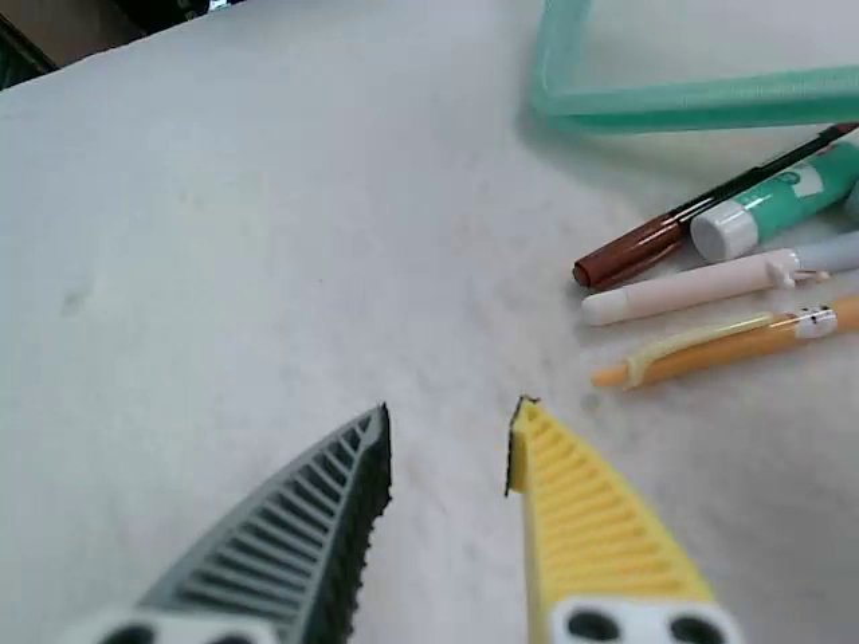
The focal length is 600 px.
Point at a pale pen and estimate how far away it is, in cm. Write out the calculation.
Position in the image: (691, 287)
Edges: (718, 263), (726, 298)
Span in pixels = sqrt((726 - 718)**2 + (298 - 263)**2) = 36 px
True span ~ 1.2 cm
Depth = focal length * true span / span in pixels = 600 * 1.2 / 36 = 20.0 cm
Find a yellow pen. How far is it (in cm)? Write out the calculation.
Position in the image: (732, 344)
Edges: (721, 326), (731, 362)
Span in pixels = sqrt((731 - 721)**2 + (362 - 326)**2) = 37 px
True span ~ 1.2 cm
Depth = focal length * true span / span in pixels = 600 * 1.2 / 37 = 19.5 cm
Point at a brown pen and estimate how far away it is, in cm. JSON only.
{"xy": [644, 242], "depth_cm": 21.6}
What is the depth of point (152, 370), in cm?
25.2
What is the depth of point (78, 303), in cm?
28.4
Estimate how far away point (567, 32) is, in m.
0.32
